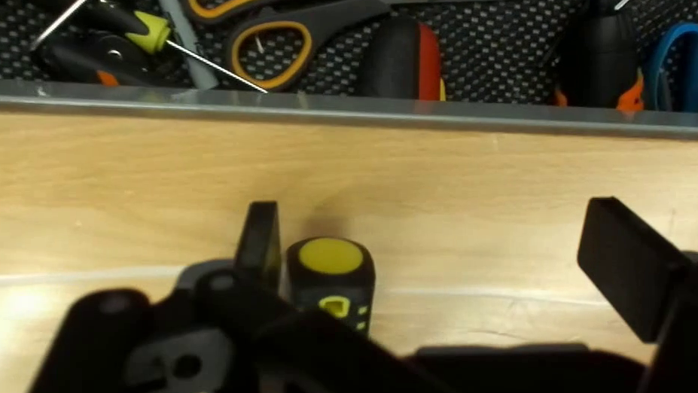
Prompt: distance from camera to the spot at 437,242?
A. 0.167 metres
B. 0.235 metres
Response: B

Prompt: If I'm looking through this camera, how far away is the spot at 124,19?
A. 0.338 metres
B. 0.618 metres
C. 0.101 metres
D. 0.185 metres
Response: A

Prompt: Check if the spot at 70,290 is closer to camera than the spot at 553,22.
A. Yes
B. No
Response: A

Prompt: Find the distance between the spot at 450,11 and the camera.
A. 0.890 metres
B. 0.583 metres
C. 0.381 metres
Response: C

